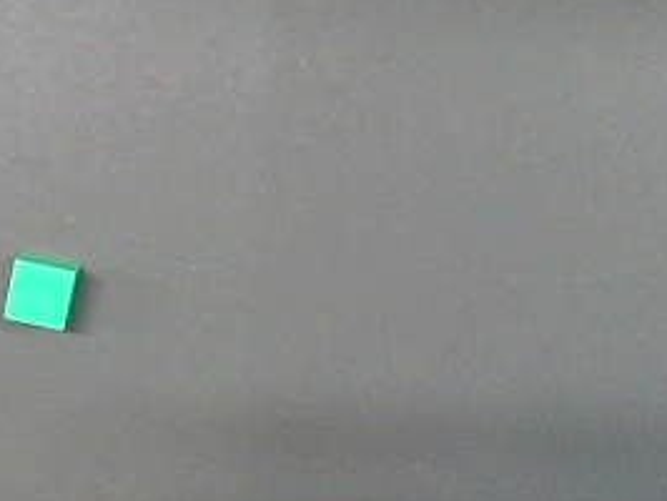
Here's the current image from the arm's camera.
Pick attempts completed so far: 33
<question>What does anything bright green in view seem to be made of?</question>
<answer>Probably plastic or painted wood</answer>
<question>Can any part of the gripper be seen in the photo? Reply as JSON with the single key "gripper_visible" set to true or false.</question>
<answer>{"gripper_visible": false}</answer>
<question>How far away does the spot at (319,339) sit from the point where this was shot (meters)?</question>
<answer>0.600 meters</answer>
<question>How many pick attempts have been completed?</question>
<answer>So far, 33 pick attempts have been completed.</answer>
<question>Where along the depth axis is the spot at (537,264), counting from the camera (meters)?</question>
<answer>0.621 meters</answer>
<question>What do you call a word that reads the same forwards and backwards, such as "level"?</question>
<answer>A word that reads the same both ways is called a palindrome.</answer>
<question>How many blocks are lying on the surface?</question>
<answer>Just one</answer>
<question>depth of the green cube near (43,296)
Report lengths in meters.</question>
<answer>0.541 meters</answer>
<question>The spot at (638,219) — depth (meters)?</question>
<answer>0.629 meters</answer>
